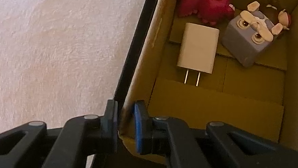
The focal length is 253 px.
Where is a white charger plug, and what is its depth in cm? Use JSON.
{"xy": [198, 48], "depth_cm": 23.1}
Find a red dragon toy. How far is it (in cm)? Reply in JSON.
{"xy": [204, 4], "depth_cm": 24.6}
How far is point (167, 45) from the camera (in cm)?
25.4
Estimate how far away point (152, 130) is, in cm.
10.2
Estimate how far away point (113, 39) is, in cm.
27.5
